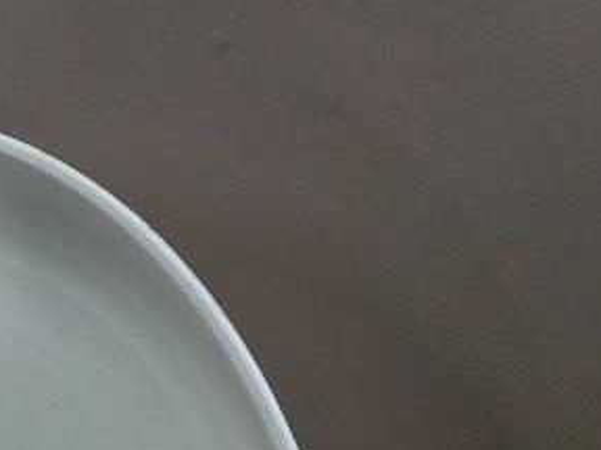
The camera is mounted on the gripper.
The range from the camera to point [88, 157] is 7.9 in.
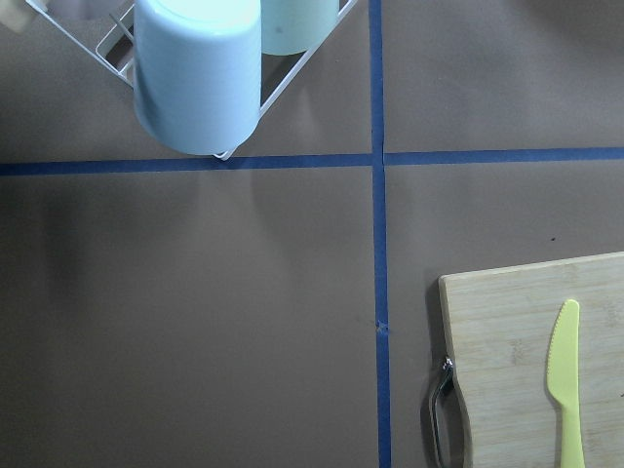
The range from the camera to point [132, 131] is 14.3 in.
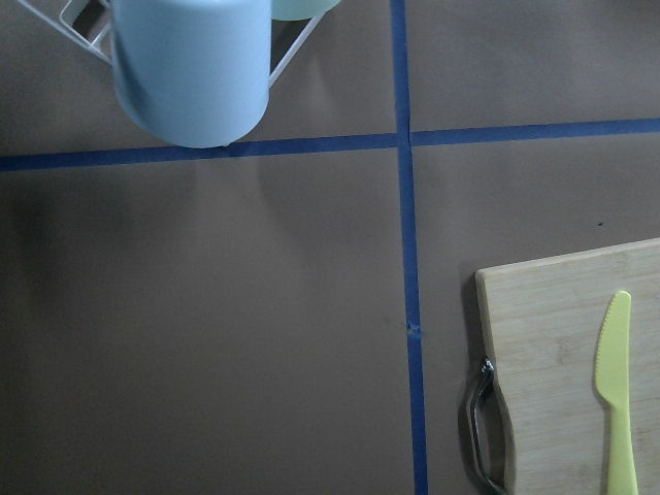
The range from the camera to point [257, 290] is 13.3 in.
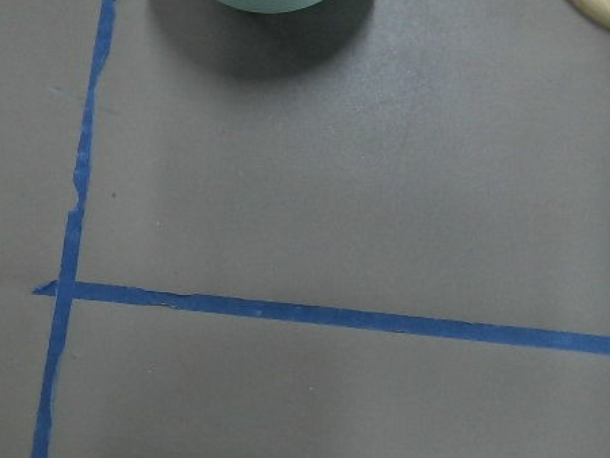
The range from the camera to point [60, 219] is 14.4 in.
